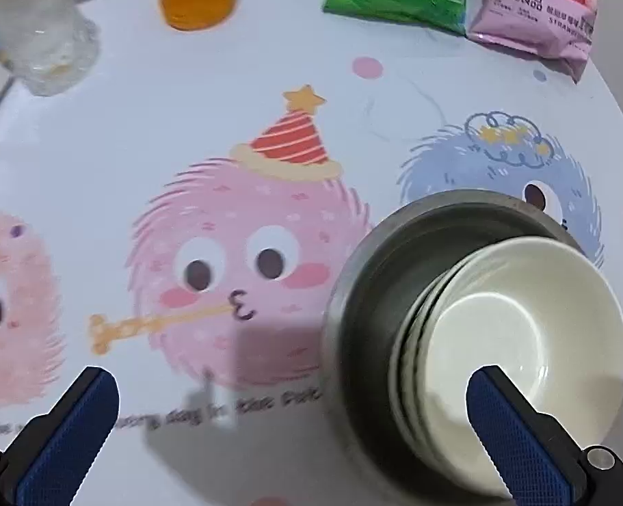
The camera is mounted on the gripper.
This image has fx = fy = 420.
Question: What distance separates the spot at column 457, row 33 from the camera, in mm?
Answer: 338 millimeters.

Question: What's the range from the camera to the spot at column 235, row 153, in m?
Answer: 0.286 meters.

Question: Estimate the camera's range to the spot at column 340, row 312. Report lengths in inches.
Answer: 8.1 inches.

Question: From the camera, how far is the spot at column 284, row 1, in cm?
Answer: 33.3 centimeters.

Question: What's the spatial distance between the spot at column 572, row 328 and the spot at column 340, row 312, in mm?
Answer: 125 millimeters.

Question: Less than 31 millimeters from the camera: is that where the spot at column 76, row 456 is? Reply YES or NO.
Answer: NO.

